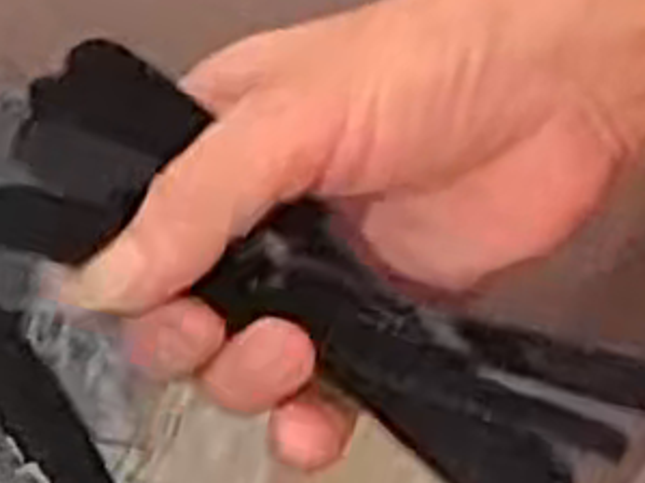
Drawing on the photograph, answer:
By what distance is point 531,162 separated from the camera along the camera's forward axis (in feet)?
1.121

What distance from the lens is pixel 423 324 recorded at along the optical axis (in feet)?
1.133

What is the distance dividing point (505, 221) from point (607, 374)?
0.039m

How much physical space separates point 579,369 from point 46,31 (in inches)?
8.40

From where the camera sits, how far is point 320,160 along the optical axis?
1.043 ft

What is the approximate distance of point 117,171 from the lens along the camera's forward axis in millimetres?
332

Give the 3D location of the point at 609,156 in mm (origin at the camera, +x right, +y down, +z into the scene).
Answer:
(60, -18, 342)

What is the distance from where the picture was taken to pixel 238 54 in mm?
346

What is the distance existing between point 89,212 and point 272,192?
4.2cm

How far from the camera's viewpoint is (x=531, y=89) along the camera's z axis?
0.324 meters

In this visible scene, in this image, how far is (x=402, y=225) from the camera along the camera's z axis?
35.0cm

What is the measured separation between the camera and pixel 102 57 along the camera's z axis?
12.91 inches

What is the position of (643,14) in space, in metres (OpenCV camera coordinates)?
(0.065, -0.047, 0.333)

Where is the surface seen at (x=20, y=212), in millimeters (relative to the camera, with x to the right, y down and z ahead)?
(-64, -6, 339)

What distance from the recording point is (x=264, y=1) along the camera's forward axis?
0.496m
